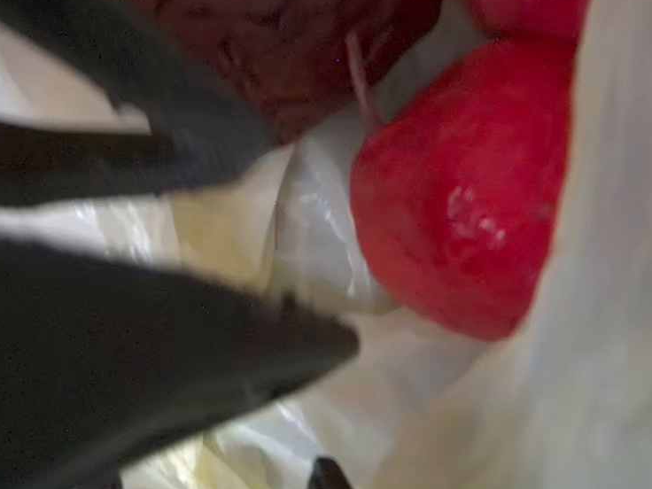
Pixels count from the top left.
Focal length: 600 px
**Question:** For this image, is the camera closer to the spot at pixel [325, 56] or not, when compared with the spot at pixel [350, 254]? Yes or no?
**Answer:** yes

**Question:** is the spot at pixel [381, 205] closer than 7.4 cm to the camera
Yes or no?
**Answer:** no

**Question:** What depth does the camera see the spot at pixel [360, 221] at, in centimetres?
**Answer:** 15.9 cm

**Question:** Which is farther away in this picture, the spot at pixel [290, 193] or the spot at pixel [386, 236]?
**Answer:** the spot at pixel [290, 193]

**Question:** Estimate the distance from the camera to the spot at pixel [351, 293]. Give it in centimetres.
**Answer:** 17.8 cm

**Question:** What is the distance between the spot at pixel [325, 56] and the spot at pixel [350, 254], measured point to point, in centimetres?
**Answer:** 5.6 cm

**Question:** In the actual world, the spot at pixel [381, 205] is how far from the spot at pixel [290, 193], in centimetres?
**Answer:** 3.8 cm

